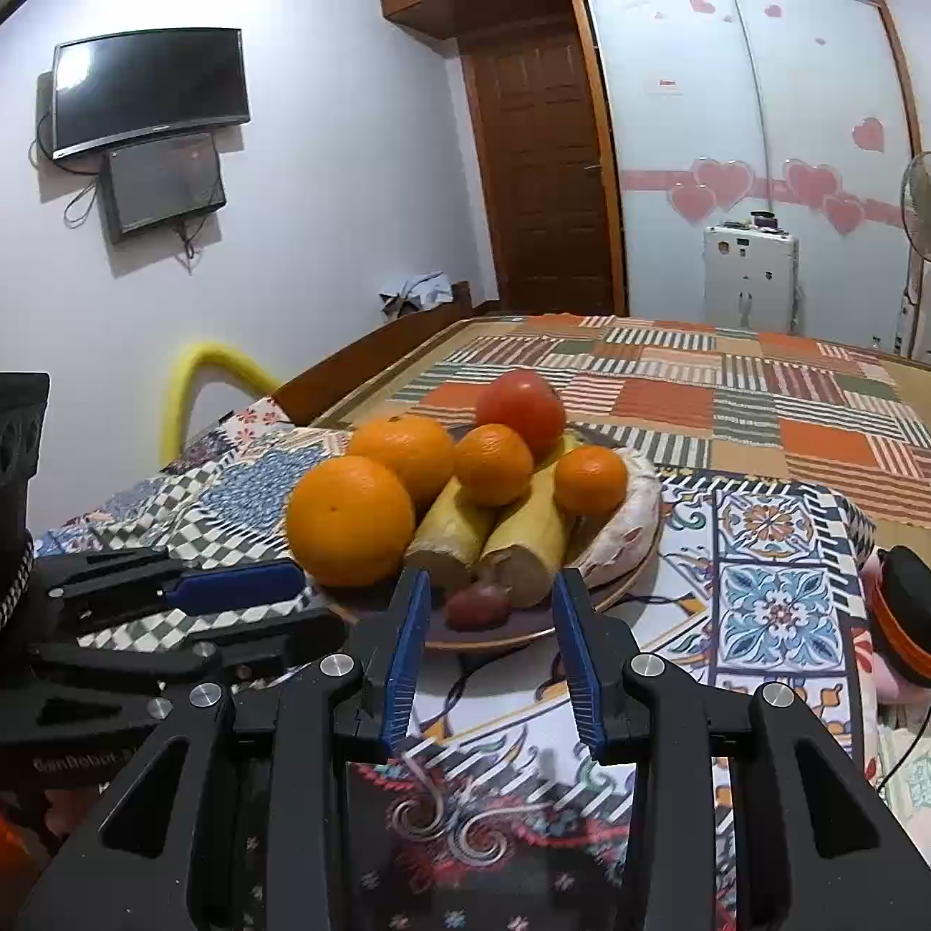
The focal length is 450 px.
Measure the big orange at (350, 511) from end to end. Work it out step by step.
True size ≈ 6.0 cm
Edges: (350, 455), (350, 586)
Apparent size = 586 - 455 = 131 px
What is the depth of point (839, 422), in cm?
62.4
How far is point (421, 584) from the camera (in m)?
0.111
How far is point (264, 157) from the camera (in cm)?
116.1
